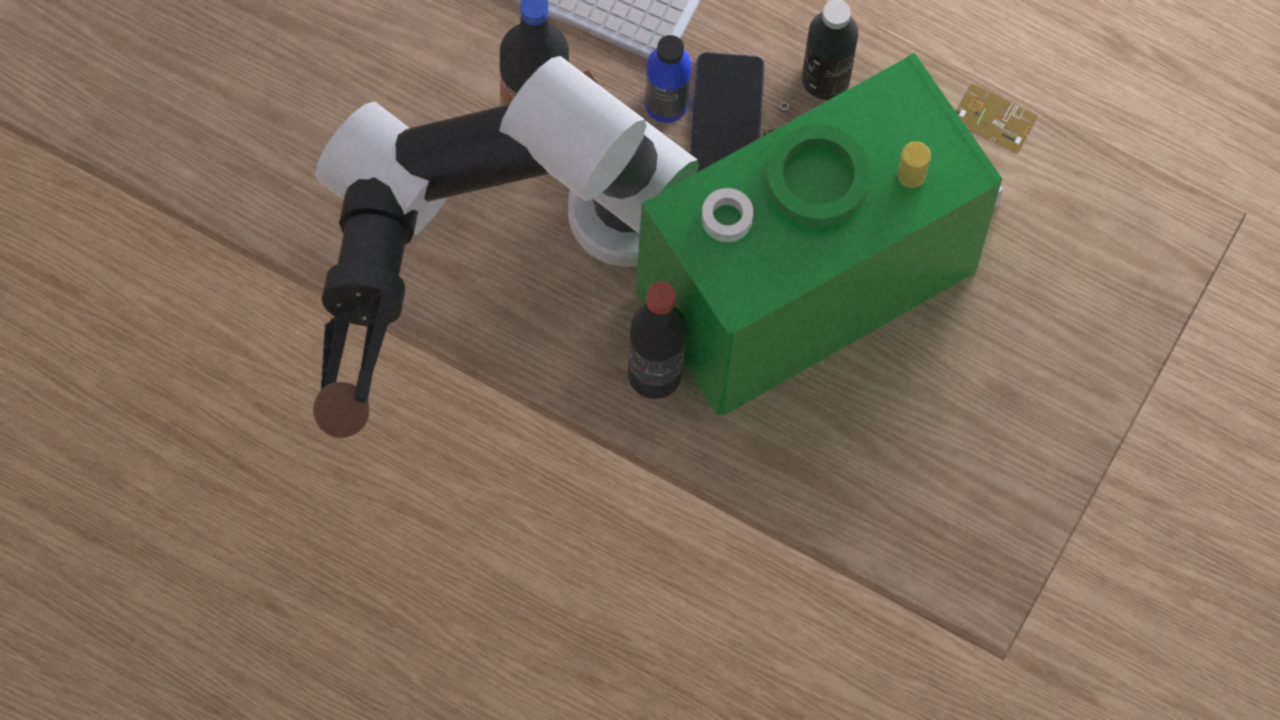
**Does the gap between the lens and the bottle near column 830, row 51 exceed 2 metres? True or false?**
True.

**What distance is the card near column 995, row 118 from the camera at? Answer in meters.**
4.45

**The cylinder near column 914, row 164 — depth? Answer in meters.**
4.09

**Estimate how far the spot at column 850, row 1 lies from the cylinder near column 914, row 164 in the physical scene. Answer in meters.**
1.24

